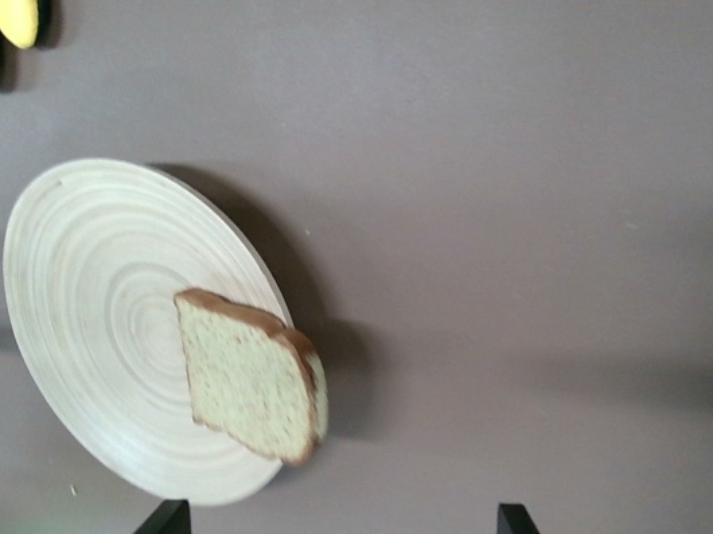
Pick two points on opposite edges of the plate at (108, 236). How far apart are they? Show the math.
Physical span ~ 29.5 cm
Edges: (47, 170), (259, 487)
Span in pixels = sqrt((259 - 47)**2 + (487 - 170)**2) = 381 px
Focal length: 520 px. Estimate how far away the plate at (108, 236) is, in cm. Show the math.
Distance = focal length * physical span / span in pixels = 520 * 29.5 / 381 = 40.3 cm
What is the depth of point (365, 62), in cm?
31.5
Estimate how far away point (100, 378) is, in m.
0.48
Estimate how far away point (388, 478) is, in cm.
42.2
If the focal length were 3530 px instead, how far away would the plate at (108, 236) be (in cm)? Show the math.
Distance = focal length * physical span / span in pixels = 3530 * 29.5 / 381 = 273.3 cm
